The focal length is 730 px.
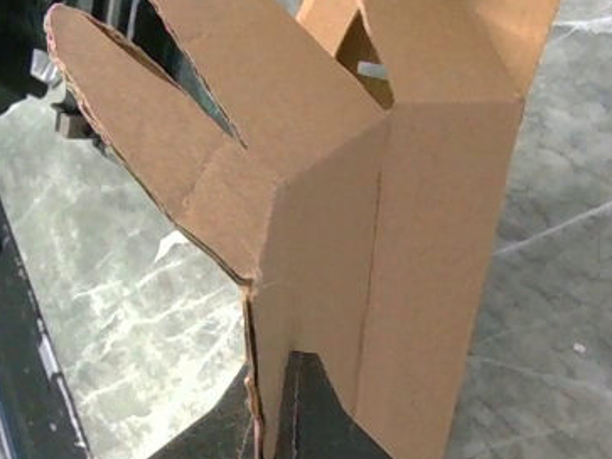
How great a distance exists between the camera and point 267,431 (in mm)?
98

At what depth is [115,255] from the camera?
46.6 centimetres

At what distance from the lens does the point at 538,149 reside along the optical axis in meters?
0.306

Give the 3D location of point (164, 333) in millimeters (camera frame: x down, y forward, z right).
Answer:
(60, 416, -81)

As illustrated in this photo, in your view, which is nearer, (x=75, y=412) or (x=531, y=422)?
(x=531, y=422)

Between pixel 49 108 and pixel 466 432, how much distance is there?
424 mm

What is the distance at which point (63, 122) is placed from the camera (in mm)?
304

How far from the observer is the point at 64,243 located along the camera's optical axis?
0.507m

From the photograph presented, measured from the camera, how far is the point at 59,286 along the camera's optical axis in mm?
497

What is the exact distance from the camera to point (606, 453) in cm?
25.4

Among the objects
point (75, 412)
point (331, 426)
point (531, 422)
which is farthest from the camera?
point (75, 412)

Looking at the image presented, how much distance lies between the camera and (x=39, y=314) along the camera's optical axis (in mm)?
502

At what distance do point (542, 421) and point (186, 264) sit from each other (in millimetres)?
224

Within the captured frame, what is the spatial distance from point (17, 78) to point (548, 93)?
260 millimetres

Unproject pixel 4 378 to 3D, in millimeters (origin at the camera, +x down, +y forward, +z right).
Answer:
(104, 502, -209)

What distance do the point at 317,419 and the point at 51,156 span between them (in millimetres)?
496

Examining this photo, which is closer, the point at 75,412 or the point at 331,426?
the point at 331,426

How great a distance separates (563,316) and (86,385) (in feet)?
0.969

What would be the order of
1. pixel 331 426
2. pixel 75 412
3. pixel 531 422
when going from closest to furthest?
pixel 331 426, pixel 531 422, pixel 75 412

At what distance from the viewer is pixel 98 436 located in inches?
16.83

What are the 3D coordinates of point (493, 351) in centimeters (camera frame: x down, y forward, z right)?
(4.9, 29.1, 7.5)
